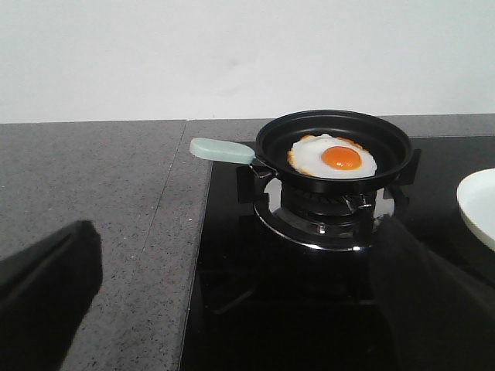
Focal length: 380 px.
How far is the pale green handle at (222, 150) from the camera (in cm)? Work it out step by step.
Real size ≈ 6.2 cm
Opposite edges: (189, 146), (255, 155)
Size in pixels = √((255 − 189)² + (155 − 146)²) = 67 px
Distance = focal length × real size ÷ size in pixels = 380 × 6.2 ÷ 67 = 35.2 cm
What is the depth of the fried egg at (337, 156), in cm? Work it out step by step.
Real size ≈ 9.1 cm
Opposite edges: (288, 156), (372, 156)
Size in pixels = 372 − 288 = 84 px
Distance = focal length × real size ÷ size in pixels = 380 × 9.1 ÷ 84 = 41.2 cm
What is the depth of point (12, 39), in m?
0.63
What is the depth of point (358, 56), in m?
0.65
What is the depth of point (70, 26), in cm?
61.6
